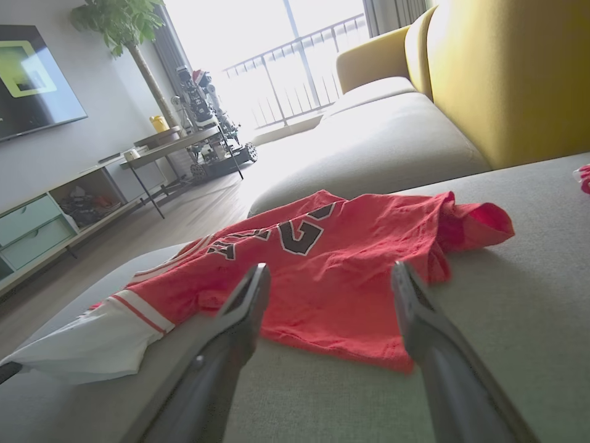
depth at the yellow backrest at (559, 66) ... 0.415 m
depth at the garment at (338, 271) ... 0.273 m
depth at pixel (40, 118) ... 2.425 m
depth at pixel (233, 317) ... 0.085 m
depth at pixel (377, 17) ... 3.045 m
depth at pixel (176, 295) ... 0.347 m
